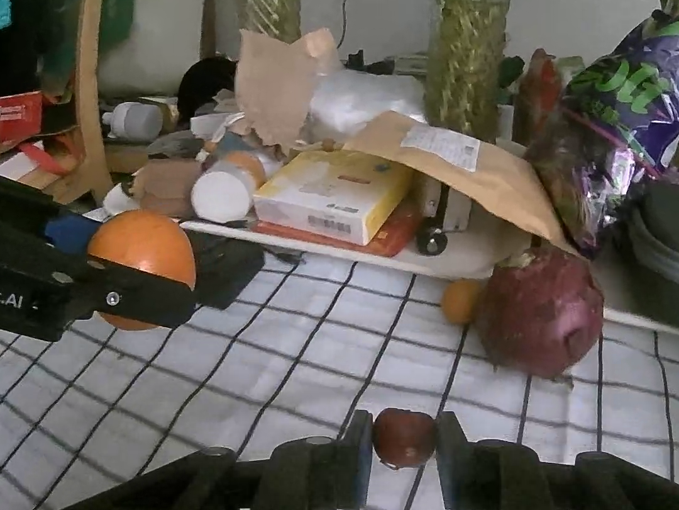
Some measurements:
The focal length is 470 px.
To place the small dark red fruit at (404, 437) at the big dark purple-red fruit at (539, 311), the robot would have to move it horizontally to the right in the image.
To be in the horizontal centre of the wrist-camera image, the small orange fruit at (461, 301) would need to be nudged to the left.
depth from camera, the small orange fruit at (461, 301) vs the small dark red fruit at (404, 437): farther
